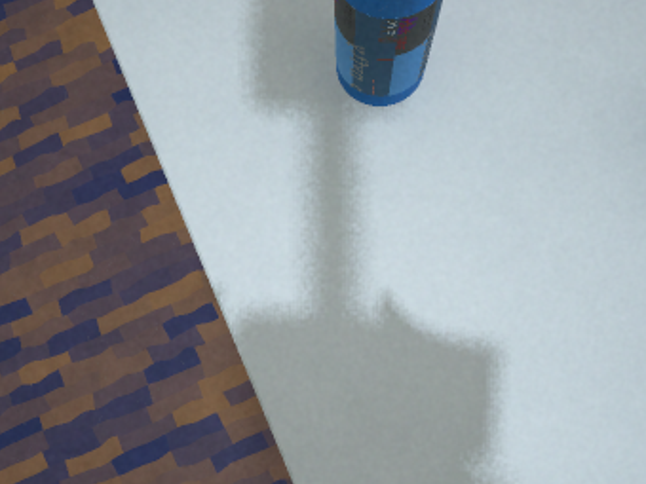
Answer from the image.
Say which is nearer to the lens: pixel [173, 450] or pixel [215, 183].
Depth-wise, of pixel [173, 450] and pixel [215, 183], the nearer is pixel [215, 183].
Which is at a greater distance from the camera, pixel [183, 460] or pixel [542, 103]?
Looking at pixel [183, 460] and pixel [542, 103], the one further back is pixel [183, 460].
Report the depth value at pixel [424, 166].
The distance between the lens and pixel [424, 166] is 414 millimetres.
camera to pixel [192, 266] distance pls
The z-distance from the camera to pixel [192, 266] is 1270 millimetres.
Calculate the distance from pixel [542, 103] to pixel [215, 183].
The direct distance between pixel [542, 103] and pixel [215, 183] works out to 206 millimetres.
Depth of pixel [113, 84] from the viewer?
The range from the camera to pixel [113, 84] is 1352 millimetres.
